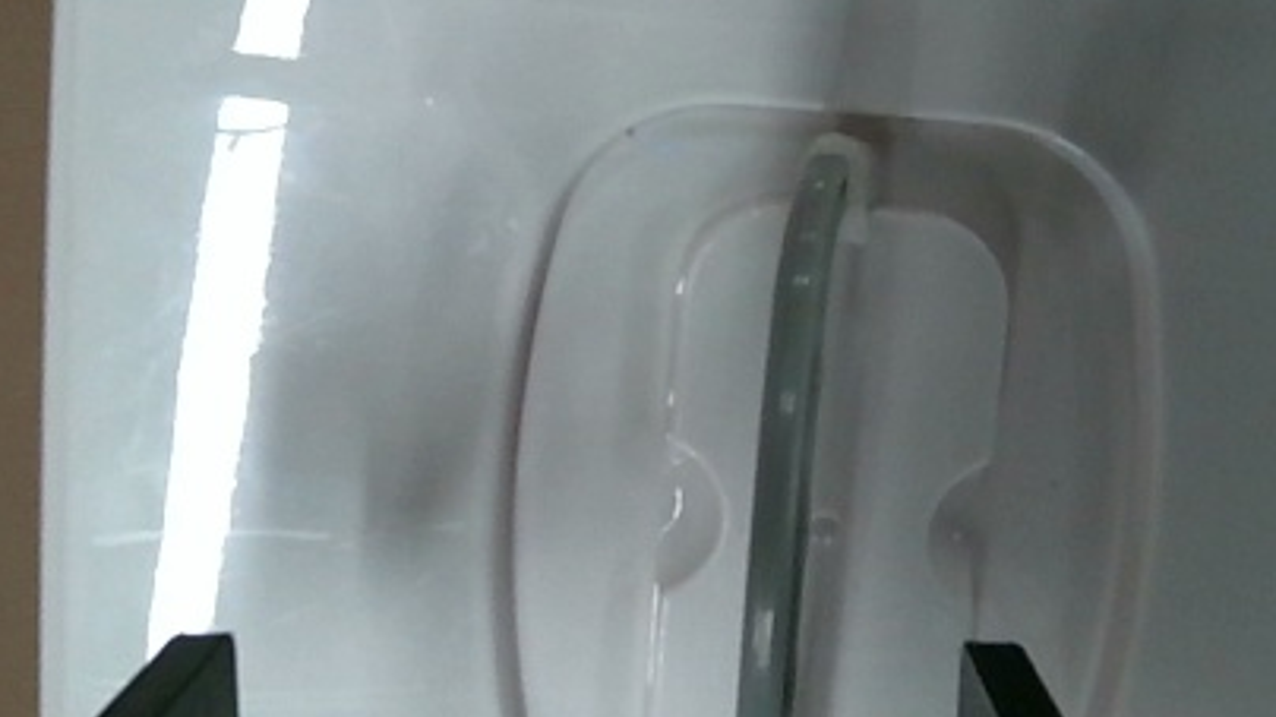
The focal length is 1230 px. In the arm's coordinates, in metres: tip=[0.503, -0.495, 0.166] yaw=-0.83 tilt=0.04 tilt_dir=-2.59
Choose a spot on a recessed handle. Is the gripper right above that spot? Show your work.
Recessed handle: pixel (794, 510)
Going straight down, the gripper lands at: (618, 553)
Offset right in the image ≈ 0.029 m
Offset up in the image ≈ 0.008 m
Image right, in the arm's axes = (cos(yaw), sin(yaw)) = (cos(-0.83), sin(-0.83)) = (0.675, -0.738)
Image up, in the arm's axes = (-sin(yaw), cos(yaw)) = (0.738, 0.675)
Move = offset right × image right + offset up × image up = 0.029 × (0.675, -0.738) + 0.008 × (0.738, 0.675) = (0.025, -0.016) m
Goal = tip + move = (0.503, -0.495) + (0.025, -0.016) = (0.528, -0.511) m
Length of the move = √(0.025² + (-0.016)²) = 0.030 m
Lined up (within 0.02 m)? 0.030 ≥ 0.02, so no
